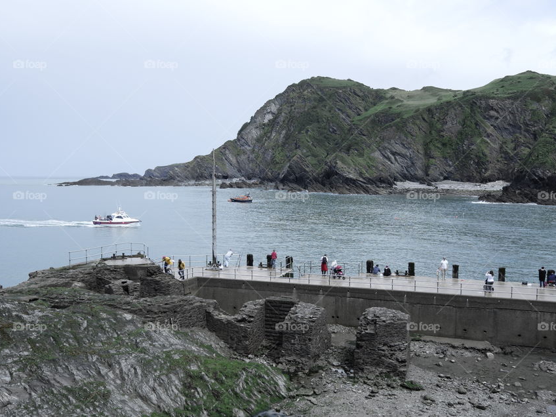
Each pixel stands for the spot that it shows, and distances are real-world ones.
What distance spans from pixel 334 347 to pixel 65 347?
45.9ft

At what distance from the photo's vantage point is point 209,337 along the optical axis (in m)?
22.8

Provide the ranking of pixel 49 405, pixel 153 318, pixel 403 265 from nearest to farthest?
pixel 49 405, pixel 153 318, pixel 403 265

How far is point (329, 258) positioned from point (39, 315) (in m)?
45.9

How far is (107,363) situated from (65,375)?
145 cm

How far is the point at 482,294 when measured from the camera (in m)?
27.8

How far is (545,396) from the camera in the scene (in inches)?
802

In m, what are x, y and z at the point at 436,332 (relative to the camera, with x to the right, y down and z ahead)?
(8.95, 6.99, 27.65)

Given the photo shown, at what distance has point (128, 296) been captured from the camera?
92.8ft

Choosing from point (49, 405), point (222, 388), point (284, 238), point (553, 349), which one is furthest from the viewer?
point (284, 238)

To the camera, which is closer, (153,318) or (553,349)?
(153,318)

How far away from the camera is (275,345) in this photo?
79.9 ft

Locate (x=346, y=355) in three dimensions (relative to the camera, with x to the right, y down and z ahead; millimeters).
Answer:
(3330, 7155, 23786)

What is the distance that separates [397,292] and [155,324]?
14.7 m

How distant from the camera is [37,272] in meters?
31.8

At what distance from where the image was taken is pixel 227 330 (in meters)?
23.3

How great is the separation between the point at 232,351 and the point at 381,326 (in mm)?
6972

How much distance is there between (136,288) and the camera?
29.4 m

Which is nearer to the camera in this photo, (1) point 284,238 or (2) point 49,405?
(2) point 49,405

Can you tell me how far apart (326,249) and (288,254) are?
24.7ft

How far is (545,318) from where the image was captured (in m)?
25.9

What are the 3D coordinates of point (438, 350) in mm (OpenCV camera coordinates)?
(8238, 7299, 25148)

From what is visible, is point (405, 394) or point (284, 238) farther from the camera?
point (284, 238)
